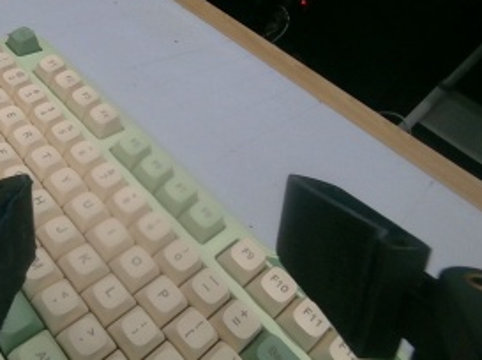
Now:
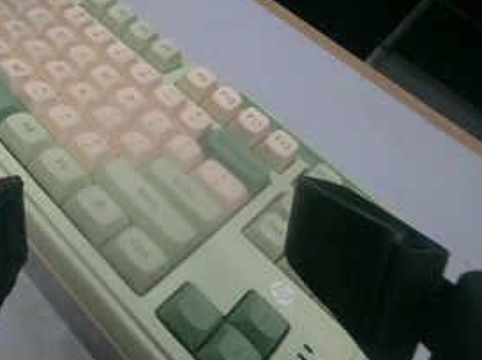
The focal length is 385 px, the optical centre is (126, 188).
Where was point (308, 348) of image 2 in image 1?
out of view
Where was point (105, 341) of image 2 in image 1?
out of view
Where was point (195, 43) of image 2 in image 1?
[238, 160]
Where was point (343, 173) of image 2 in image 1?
out of view
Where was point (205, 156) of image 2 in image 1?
out of view
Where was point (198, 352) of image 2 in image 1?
out of view
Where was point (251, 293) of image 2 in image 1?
out of view
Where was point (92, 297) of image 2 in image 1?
out of view
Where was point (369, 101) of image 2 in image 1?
[444, 217]
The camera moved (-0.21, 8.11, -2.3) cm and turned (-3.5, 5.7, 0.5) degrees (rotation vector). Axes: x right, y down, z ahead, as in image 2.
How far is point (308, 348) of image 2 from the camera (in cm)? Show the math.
Same point in image 1: out of view, so can't triangulate
Depth by eye ≈ 14.3 cm
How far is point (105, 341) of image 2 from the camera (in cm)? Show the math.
Same point in image 1: out of view, so can't triangulate
Depth by eye ≈ 14.7 cm
